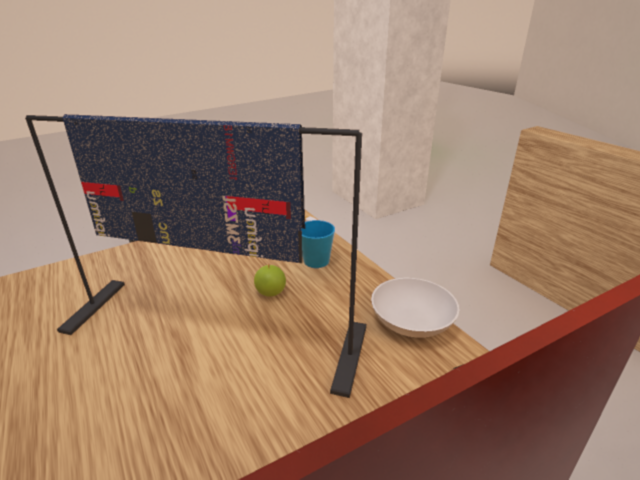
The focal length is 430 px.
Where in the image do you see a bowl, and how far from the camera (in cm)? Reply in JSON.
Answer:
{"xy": [415, 307], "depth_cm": 81.7}

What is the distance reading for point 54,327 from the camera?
768 millimetres

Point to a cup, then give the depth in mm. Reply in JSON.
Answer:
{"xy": [317, 247], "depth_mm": 900}

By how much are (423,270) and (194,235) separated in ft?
5.34

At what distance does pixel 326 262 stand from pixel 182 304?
0.32m

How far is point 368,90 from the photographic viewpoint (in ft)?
7.57

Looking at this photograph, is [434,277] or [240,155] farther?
[434,277]

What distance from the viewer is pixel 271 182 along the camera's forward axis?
22.54 inches

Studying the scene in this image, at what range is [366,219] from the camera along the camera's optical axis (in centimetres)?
257.9

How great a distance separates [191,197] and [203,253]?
0.40m

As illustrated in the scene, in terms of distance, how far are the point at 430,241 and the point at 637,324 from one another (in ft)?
6.12

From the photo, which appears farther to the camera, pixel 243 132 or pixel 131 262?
pixel 131 262

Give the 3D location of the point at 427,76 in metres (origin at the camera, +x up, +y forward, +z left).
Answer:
(0.865, 2.307, -0.565)

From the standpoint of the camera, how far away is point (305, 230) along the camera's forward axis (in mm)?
952

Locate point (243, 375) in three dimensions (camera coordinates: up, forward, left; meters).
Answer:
(-0.217, 0.675, 0.123)

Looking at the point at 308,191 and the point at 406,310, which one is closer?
the point at 406,310

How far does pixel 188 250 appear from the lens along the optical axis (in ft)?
3.29

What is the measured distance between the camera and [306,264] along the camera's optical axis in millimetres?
943

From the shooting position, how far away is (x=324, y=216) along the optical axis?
8.587 ft
